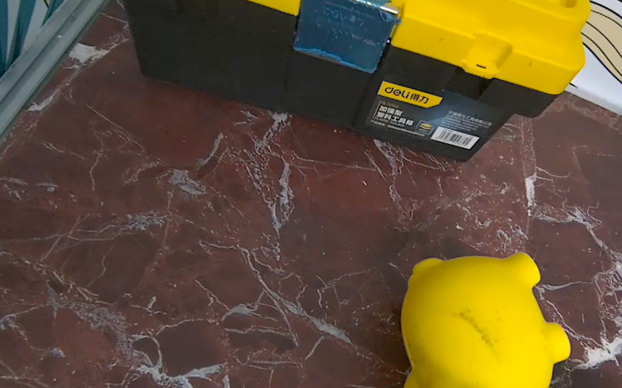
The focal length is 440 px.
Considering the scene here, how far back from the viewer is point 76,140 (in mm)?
386

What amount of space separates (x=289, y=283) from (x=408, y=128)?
176 millimetres

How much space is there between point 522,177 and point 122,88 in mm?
408

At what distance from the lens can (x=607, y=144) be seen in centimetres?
51.0

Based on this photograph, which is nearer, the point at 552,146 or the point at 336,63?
the point at 336,63

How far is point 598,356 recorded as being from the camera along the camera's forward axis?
1.269ft

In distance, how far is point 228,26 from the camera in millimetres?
342

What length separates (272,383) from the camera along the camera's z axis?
0.329 metres

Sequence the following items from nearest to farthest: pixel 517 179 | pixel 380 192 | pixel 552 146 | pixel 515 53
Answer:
pixel 515 53
pixel 380 192
pixel 517 179
pixel 552 146

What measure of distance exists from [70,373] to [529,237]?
1.350 feet

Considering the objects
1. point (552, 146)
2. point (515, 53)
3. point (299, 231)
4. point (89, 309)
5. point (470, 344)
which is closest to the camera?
point (470, 344)

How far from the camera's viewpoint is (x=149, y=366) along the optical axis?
12.58 inches

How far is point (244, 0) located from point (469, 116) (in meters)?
0.210

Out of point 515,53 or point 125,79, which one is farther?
point 125,79

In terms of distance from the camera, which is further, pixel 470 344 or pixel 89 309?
pixel 89 309

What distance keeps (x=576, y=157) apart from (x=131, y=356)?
49.2 centimetres

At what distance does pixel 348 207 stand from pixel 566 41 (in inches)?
8.32

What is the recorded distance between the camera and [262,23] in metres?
0.326

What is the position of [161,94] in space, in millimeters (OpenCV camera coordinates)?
(-135, -85, 422)

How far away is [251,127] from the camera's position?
424 millimetres

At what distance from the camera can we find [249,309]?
1.148ft

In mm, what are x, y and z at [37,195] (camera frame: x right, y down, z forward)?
(-211, 2, 360)

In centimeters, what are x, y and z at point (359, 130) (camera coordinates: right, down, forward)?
(4.9, -5.7, 43.1)
